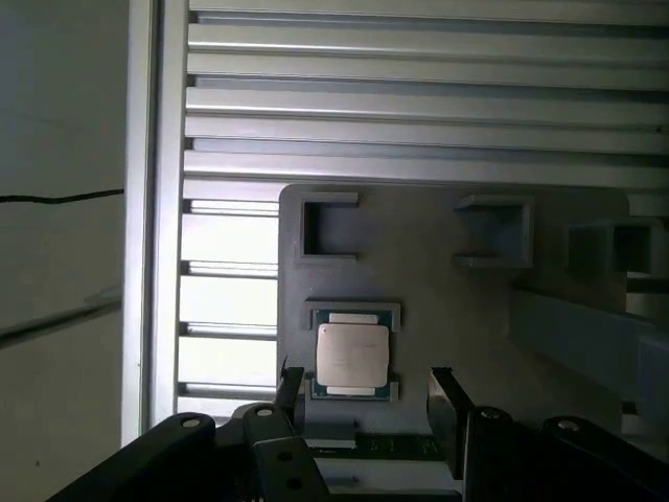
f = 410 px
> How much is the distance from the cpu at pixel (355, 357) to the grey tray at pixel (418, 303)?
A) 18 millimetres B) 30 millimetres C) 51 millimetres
C)
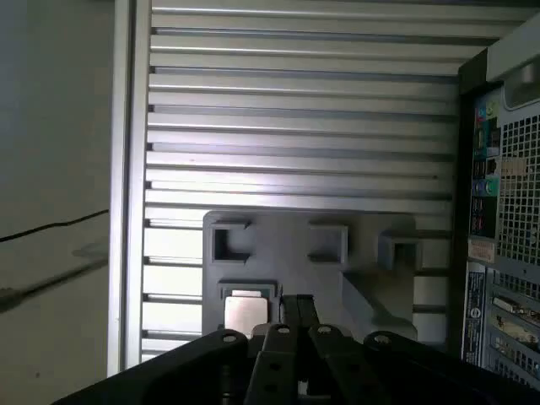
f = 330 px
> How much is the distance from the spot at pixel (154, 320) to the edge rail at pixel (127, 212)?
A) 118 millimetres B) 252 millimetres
A)
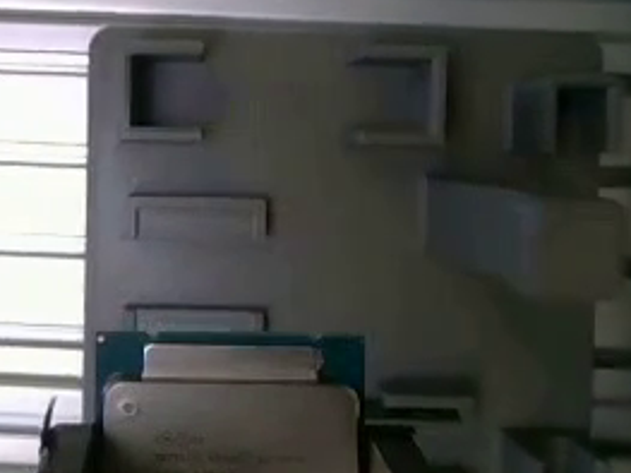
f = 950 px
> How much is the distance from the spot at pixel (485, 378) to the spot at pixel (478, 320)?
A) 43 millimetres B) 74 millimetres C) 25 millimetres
C)
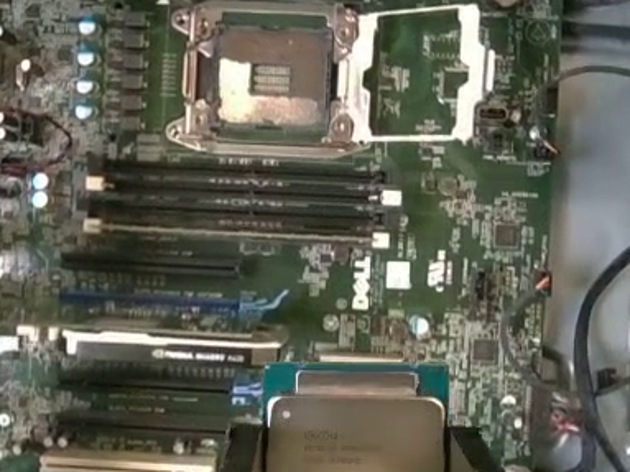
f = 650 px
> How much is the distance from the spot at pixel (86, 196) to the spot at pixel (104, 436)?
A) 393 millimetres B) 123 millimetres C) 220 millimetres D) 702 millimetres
B)
